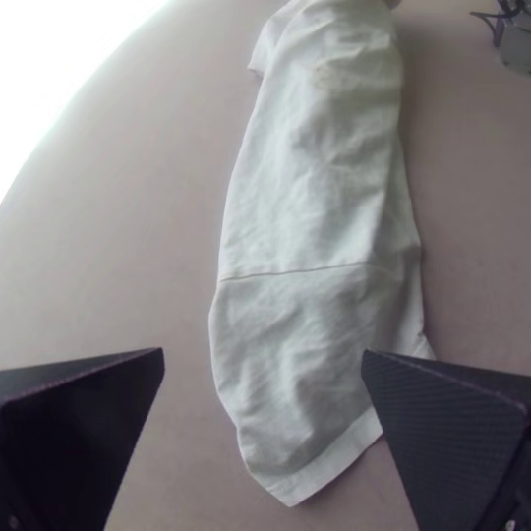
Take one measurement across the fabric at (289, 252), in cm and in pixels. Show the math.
True size ~ 15.1 cm
Edges: (219, 260), (419, 240)
Size in pixels = sqrt((419 - 219)**2 + (260 - 240)**2) = 201 px
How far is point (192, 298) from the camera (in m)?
0.268
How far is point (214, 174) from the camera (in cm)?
31.1
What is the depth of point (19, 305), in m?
0.314
